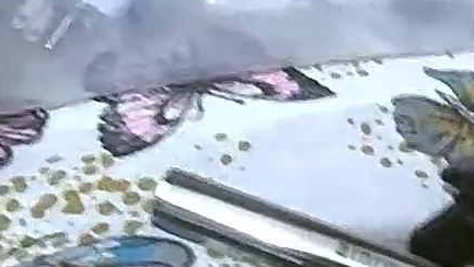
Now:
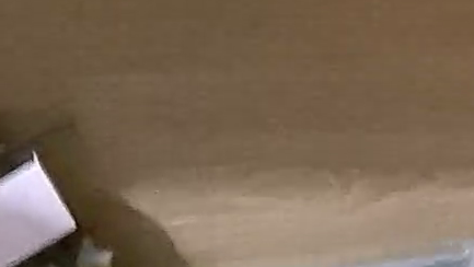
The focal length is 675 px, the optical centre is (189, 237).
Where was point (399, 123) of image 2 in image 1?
out of view
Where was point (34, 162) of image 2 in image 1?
out of view
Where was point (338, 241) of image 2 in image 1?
out of view
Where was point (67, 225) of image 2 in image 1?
out of view
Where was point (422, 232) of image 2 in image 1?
out of view
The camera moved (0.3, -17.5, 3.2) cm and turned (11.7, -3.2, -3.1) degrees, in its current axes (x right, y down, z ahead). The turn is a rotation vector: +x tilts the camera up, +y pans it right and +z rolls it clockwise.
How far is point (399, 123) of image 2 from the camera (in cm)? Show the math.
Same point in image 1: out of view, so can't triangulate
Depth: about 38.4 cm
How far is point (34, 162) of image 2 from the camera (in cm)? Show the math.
Same point in image 1: out of view, so can't triangulate
Depth: about 26.9 cm
